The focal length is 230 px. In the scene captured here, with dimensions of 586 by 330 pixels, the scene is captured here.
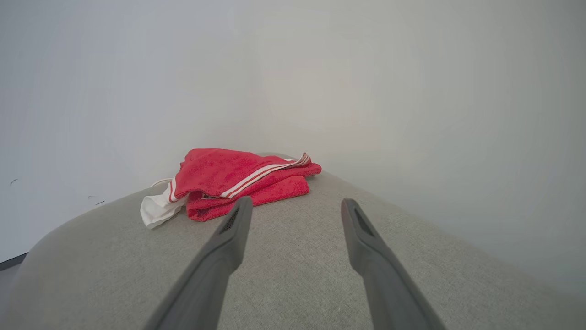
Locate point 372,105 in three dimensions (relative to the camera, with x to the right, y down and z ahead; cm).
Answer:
(19.5, -14.4, 54.5)

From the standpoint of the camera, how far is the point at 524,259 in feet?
1.298

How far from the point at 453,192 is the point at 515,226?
11.3cm

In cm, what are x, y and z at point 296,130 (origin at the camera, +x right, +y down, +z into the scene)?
(1.5, -10.5, 70.2)

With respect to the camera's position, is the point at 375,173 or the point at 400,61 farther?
the point at 375,173

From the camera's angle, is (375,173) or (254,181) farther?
(375,173)

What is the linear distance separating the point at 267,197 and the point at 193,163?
5.09 inches

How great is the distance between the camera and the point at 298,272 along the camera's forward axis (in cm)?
24.3

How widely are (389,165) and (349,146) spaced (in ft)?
0.382

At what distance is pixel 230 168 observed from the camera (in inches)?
15.10

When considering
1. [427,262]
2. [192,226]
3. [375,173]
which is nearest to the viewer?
[427,262]

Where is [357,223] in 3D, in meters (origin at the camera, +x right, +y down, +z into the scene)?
(0.026, 0.023, 0.090)

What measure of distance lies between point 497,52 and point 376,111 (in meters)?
0.239

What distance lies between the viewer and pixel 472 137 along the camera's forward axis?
0.412m

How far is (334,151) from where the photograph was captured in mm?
649

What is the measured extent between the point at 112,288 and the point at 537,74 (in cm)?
63.3

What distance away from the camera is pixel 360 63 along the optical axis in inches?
21.01

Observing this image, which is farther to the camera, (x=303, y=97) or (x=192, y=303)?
(x=303, y=97)

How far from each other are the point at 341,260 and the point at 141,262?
24.3 centimetres

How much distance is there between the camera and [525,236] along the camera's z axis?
0.386 m

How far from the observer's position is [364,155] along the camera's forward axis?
0.602 metres

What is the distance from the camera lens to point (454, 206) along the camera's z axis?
1.550 feet

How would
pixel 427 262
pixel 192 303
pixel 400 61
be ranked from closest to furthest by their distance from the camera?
pixel 192 303
pixel 427 262
pixel 400 61
